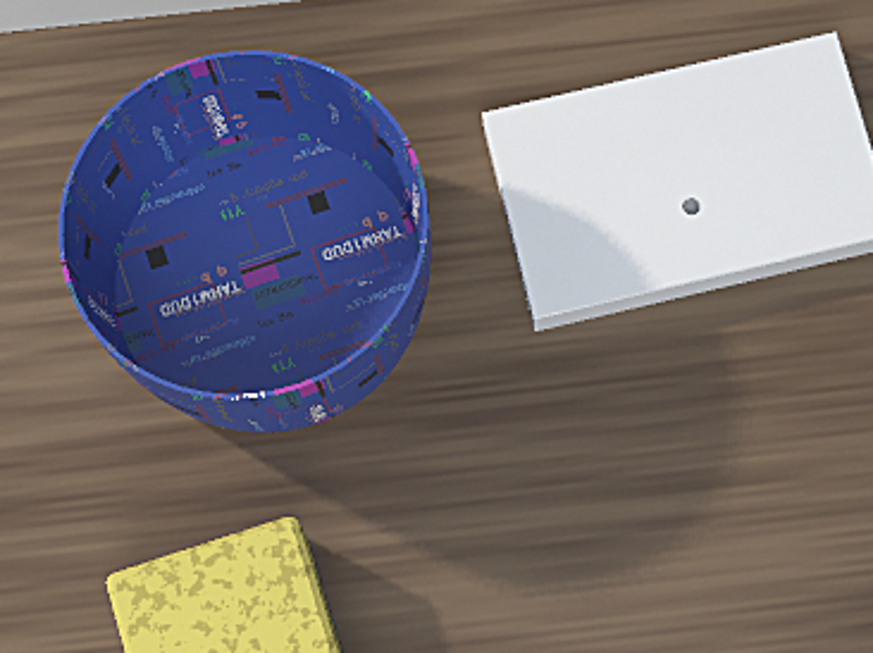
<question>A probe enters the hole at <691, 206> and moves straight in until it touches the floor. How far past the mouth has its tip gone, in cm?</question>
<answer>1.1</answer>
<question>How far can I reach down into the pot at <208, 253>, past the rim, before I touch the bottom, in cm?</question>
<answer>5.8</answer>
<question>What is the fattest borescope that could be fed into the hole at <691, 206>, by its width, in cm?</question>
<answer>0.6</answer>
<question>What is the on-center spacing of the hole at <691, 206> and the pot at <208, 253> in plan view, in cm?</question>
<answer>13.9</answer>
